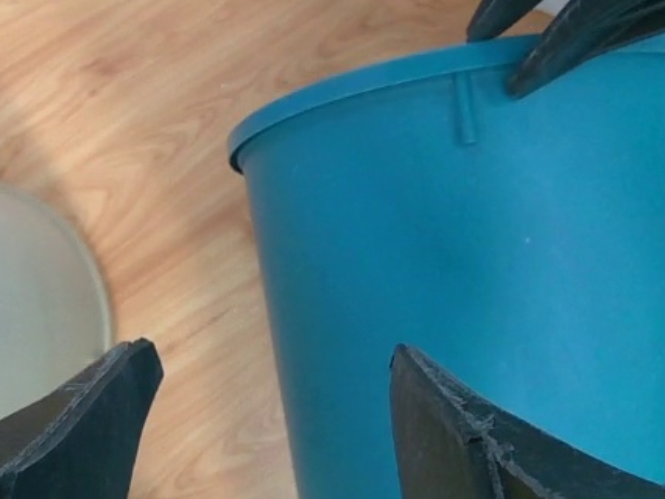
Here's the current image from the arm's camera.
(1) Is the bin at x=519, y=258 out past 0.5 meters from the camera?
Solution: No
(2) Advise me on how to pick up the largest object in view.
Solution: Pinch its rim firmly between the fingers and lift it slowly so it doesn't tip.
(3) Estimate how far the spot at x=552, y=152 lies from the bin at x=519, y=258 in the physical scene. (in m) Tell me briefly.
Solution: Going straight from the bin at x=519, y=258 to the spot at x=552, y=152 covers 0.040 meters.
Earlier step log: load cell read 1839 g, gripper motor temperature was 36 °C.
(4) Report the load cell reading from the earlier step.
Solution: The load cell read 1839 g.
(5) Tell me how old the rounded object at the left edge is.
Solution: I can't tell its age from the photo.
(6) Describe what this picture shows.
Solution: A large blue bin with a rolled rim fills much of the view above a wood-grain surface, with dark gripper fingers around the edges and part of a pale, rounded object on the left.
